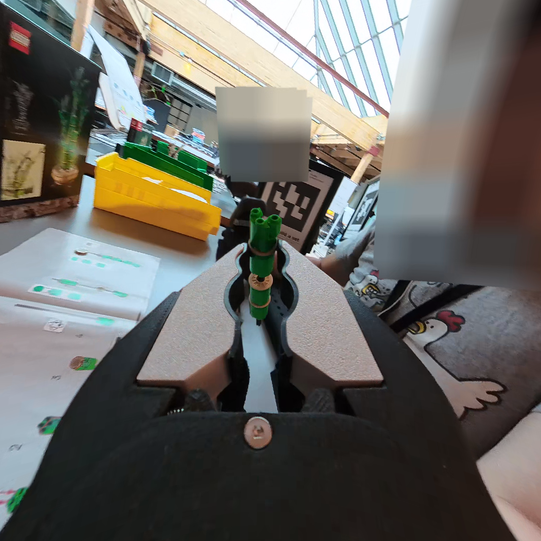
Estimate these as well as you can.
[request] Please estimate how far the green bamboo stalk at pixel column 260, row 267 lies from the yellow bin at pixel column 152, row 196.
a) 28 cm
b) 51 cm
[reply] b
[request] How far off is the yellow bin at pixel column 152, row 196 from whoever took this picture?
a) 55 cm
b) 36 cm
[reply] a
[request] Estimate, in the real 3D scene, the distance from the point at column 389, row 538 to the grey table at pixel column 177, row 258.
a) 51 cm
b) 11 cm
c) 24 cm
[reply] a
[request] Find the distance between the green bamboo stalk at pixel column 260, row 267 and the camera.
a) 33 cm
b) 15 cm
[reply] b
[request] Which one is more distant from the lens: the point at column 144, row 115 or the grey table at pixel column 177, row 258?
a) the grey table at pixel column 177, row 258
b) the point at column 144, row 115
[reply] b
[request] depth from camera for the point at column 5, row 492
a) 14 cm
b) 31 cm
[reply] a
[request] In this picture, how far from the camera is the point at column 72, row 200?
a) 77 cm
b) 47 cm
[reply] b
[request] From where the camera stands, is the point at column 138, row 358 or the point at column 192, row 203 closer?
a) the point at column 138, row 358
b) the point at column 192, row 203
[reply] a
